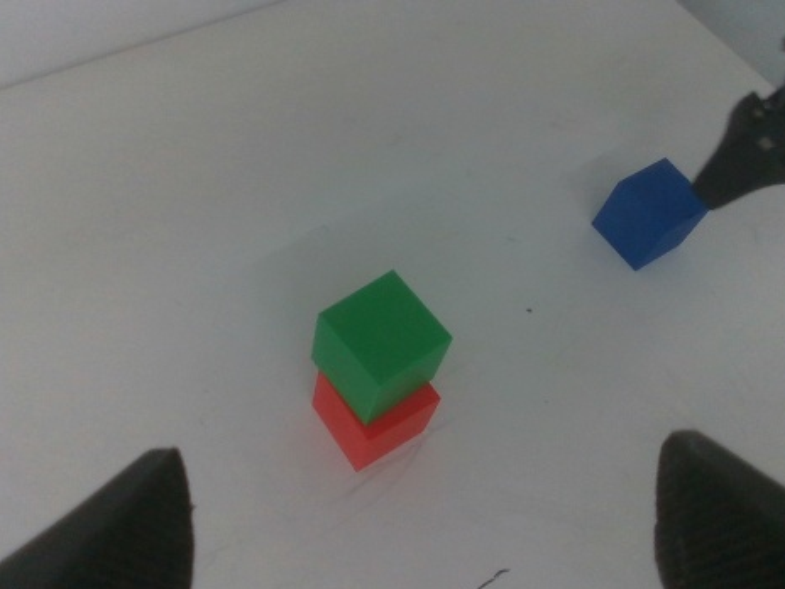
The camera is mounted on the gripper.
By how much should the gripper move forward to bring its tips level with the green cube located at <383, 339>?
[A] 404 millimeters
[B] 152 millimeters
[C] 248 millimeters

C

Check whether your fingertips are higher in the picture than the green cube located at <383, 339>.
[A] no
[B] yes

A

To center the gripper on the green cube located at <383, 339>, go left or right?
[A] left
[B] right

A

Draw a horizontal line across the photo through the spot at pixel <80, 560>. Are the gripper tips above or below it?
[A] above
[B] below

A

